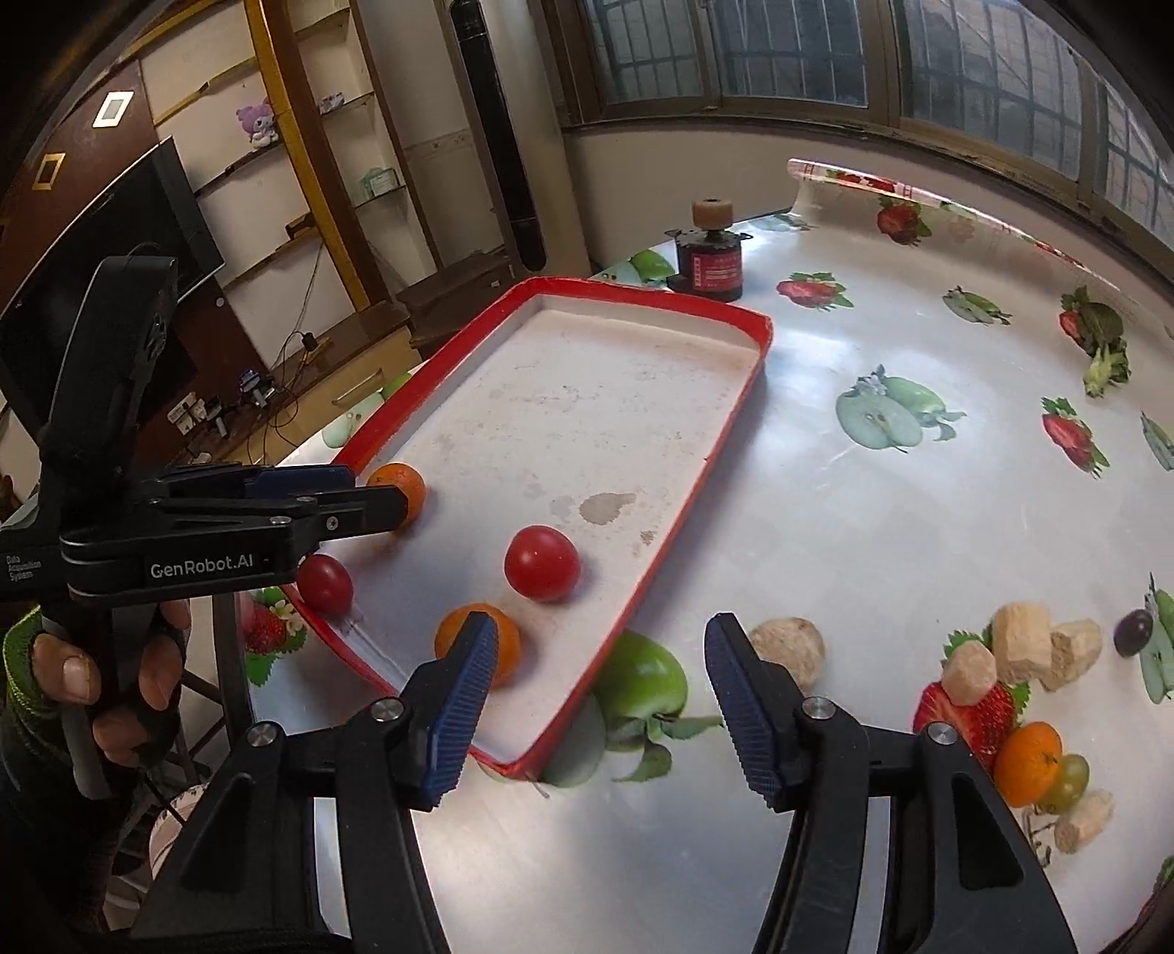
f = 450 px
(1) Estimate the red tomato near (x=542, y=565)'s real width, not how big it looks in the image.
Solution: 3.3 cm
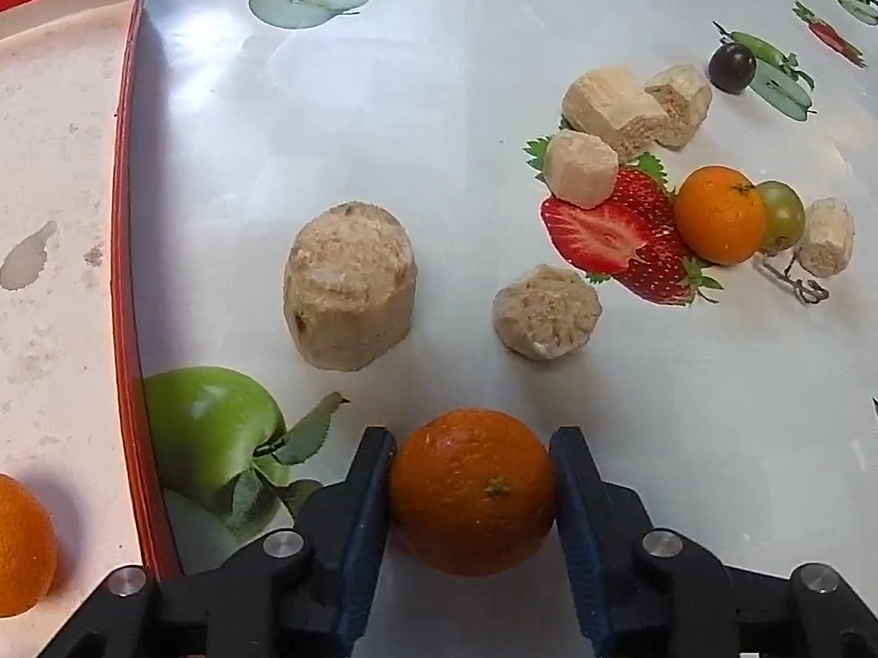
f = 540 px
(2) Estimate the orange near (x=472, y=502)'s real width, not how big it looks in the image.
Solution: 3.3 cm
